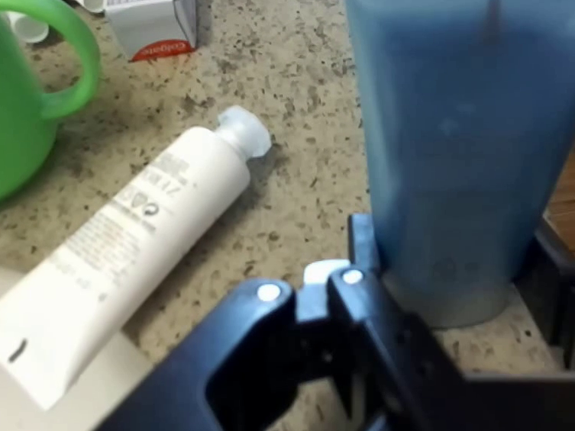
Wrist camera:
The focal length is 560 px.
* **the slim grey-white tube_width:** 3.1 centimeters.
* **the slim grey-white tube real-world length:** 11.3 centimeters.
